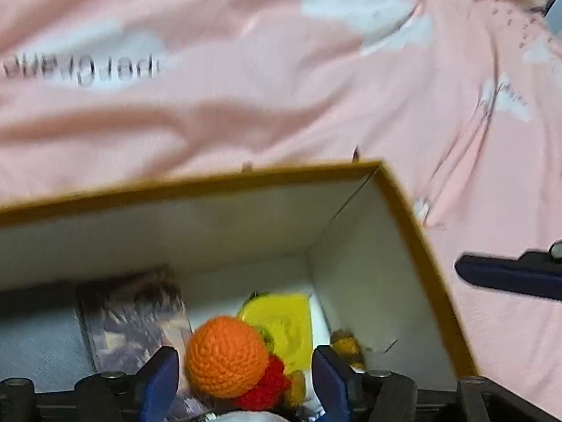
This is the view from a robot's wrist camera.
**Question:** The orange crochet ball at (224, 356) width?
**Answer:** 41 mm

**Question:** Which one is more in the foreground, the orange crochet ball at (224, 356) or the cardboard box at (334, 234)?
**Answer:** The orange crochet ball

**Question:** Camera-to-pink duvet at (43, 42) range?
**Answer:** 335 mm

